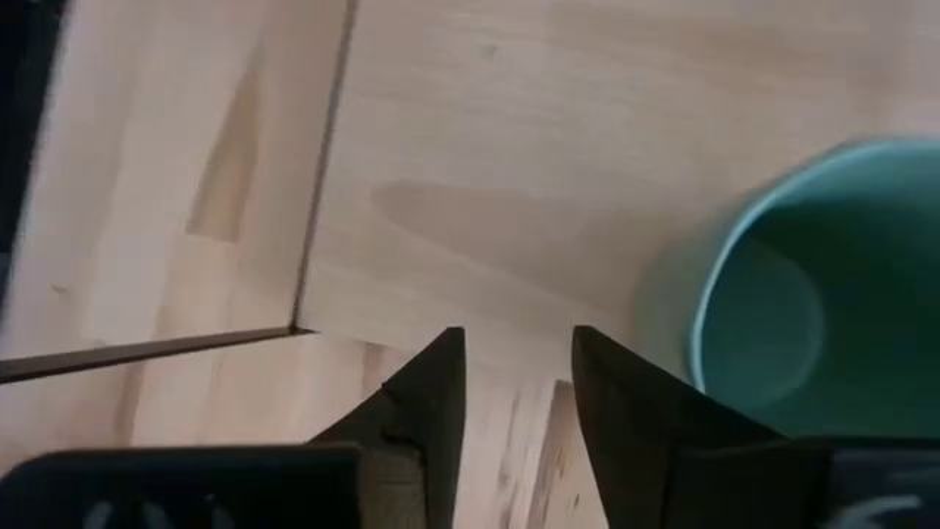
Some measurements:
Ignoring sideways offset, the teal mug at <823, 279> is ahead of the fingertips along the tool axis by 7 centimeters.
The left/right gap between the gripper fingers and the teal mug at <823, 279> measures 12 centimeters right.
